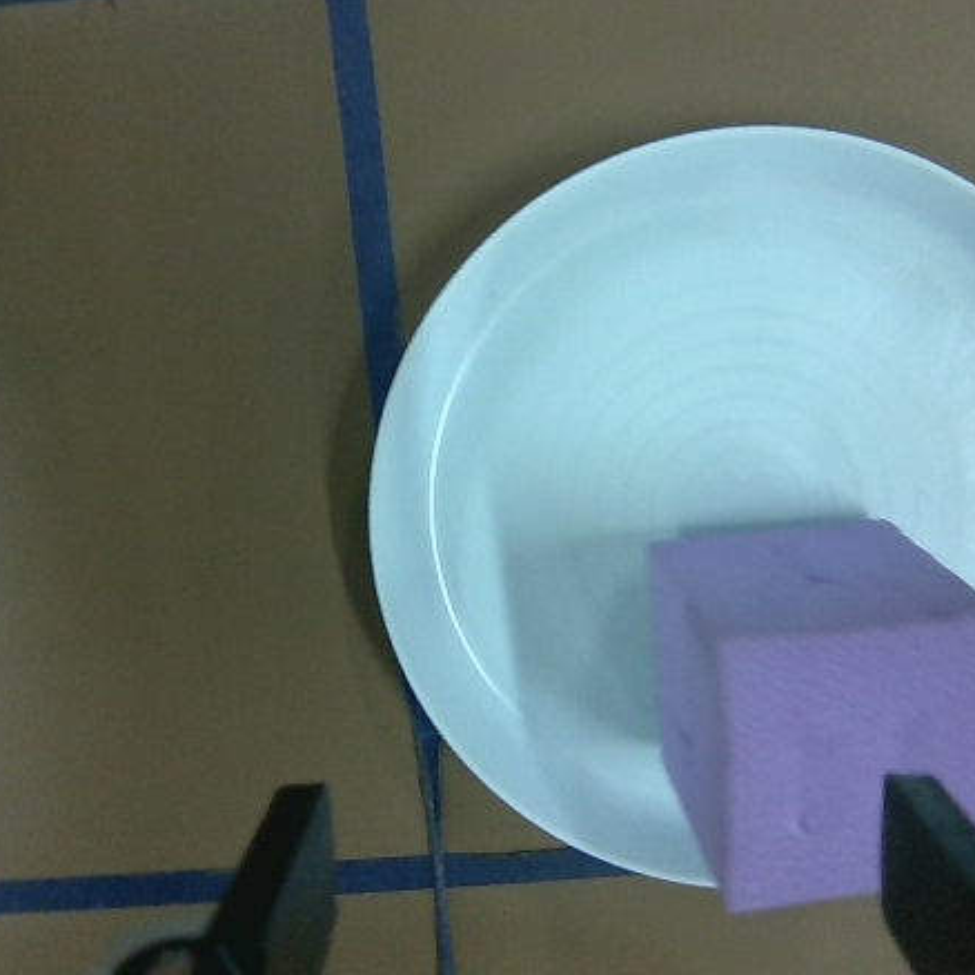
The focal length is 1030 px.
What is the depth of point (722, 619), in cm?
22.3
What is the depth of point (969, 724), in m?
0.215
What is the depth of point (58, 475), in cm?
27.6
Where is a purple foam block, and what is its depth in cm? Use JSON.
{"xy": [829, 662], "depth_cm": 21.3}
